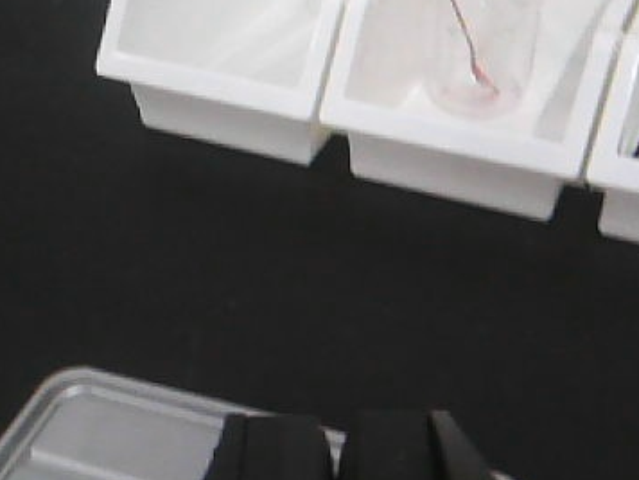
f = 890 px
<question>Give the depth of the surface at (280, 232) relative to the camera. No need to be exact. Say it as you would aloud.</question>
<answer>Five hundred twenty-seven millimetres.</answer>
<question>For the surface at (542, 256) and the surface at (115, 110), which is farther from the camera?</question>
<answer>The surface at (115, 110).</answer>
<question>Which object lies further away from the lens, the surface at (433, 135) or the surface at (609, 468)?</question>
<answer>The surface at (433, 135).</answer>
<question>What is the distance between the surface at (153, 119) and the surface at (115, 110), measured point to point? No need to be exact. Say it as you would aloud.</question>
<answer>Forty-three millimetres.</answer>
<question>Estimate the camera's range to the surface at (462, 324). No need to be exact. Say it as you would aloud.</question>
<answer>Four hundred sixty-seven millimetres.</answer>
<question>Tell me the distance between the surface at (462, 324) and the surface at (609, 468). No need to be exact. Say it as you would aloud.</question>
<answer>One hundred five millimetres.</answer>
<question>What's the range from the camera to the surface at (153, 119)? No need to be exact. Say it as you would aloud.</question>
<answer>Six hundred nine millimetres.</answer>
<question>Calculate the distance from the surface at (542, 256) to the surface at (433, 135). No need to be exact. Say it as you would aloud.</question>
<answer>Ninety-three millimetres.</answer>
